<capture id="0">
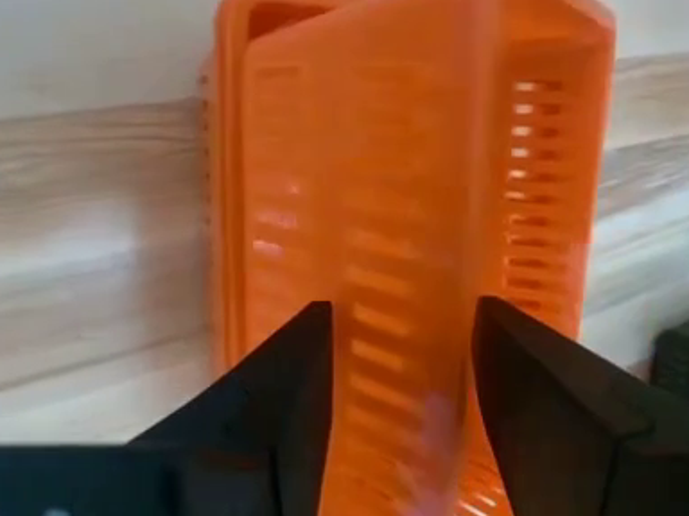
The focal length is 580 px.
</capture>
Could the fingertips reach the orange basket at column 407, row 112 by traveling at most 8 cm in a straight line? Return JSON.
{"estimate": true}
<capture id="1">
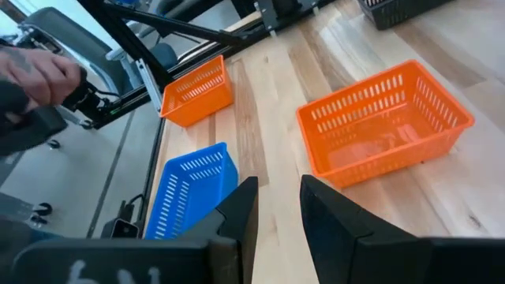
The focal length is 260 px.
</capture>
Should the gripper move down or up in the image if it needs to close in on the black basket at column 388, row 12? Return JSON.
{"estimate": "up"}
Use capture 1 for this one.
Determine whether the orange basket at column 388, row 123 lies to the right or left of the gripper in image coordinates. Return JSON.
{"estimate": "right"}
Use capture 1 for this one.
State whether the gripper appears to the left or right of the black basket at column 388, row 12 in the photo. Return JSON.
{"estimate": "left"}
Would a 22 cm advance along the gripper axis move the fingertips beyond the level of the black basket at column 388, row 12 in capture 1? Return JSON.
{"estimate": false}
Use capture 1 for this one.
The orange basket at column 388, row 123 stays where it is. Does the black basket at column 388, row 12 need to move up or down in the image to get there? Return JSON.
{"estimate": "down"}
